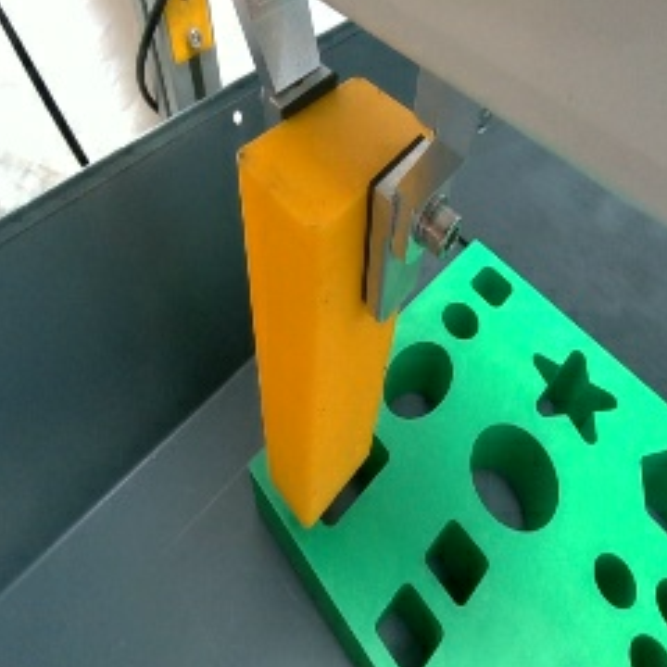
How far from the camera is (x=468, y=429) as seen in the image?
276mm

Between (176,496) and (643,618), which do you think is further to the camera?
(176,496)

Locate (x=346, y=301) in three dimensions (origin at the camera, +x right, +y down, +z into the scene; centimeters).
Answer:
(0.4, -0.8, 13.7)

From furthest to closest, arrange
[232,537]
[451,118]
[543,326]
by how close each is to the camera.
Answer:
[543,326], [232,537], [451,118]

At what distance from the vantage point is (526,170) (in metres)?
0.391

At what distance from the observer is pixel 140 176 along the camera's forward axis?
25.1 cm

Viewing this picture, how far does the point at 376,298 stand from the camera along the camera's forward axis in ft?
0.441

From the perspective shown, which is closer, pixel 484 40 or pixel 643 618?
pixel 484 40

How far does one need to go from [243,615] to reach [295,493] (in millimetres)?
98

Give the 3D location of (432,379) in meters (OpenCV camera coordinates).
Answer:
(0.074, 0.026, 0.327)

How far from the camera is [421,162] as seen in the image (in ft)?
0.377

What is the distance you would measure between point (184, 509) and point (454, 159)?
256 millimetres

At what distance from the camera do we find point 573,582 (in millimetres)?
235

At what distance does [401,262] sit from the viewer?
13.1 centimetres

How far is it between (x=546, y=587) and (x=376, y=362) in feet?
0.476

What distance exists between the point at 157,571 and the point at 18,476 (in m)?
0.092

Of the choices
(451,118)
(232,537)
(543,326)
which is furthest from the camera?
(543,326)

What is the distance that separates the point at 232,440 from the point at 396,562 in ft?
0.463

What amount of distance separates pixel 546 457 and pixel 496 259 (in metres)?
0.127

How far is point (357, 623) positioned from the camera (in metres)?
0.221

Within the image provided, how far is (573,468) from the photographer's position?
0.267 m

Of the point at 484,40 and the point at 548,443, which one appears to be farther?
the point at 548,443

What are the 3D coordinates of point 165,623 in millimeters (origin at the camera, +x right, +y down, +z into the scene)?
(-103, 133, 261)
